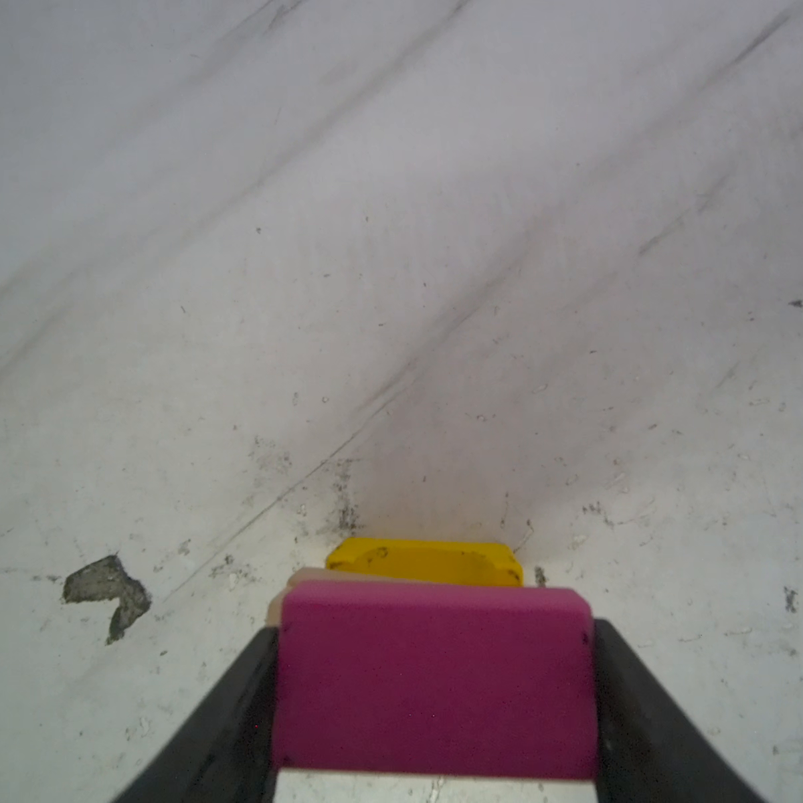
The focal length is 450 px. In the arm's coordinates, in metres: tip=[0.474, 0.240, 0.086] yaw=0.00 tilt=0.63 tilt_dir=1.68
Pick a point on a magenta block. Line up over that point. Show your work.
Magenta block: at (434, 681)
Going straight down, the gripper lands at: (424, 646)
Error right in the picture ≈ 0.003 m
Error up in the picture ≈ -0.003 m
Picture right, in the arm's axes = (cos(yaw), sin(yaw)) = (cos(0.00), sin(0.00)) = (1.000, 0.000)
Picture up, in the arm's axes = (-sin(yaw), cos(yaw)) = (0.000, 1.000)
Move = error right · picture right + error up · picture up = 0.003 · (1.000, 0.000) + (-0.003) · (0.000, 1.000) = (0.003, -0.003) m
Goal = tip + move = (0.474, 0.240) + (0.003, -0.003) = (0.477, 0.237) m
Length of the move = √(0.003² + (-0.003)²) = 0.004 m
Already lined up (within 0.02 m)? 0.004 < 0.02, so yes
